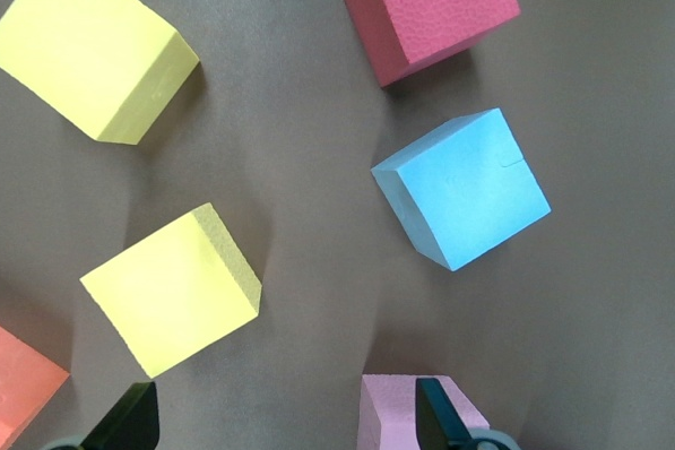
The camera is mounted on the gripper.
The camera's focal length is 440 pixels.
**Question:** Suppose a toy car drives from the yellow block at column 98, row 55 straight to the photo's right side. Does it have to cross the middle of the photo?
(a) no (b) yes
**Answer:** b

**Question:** If a scanner read the photo column by column starting from the right, which would it reach first: the red block at column 5, row 381 or the blue block at column 463, row 191?
(a) the red block (b) the blue block
**Answer:** b

**Question:** If the blue block at column 463, row 191 were packed so it is in the same image column as the yellow block at column 98, row 55, would that mean pushing it right?
(a) no (b) yes
**Answer:** a

**Question:** If the camera pans right, will the red block at column 5, row 381 drift toward the middle of the frame?
(a) yes (b) no
**Answer:** b

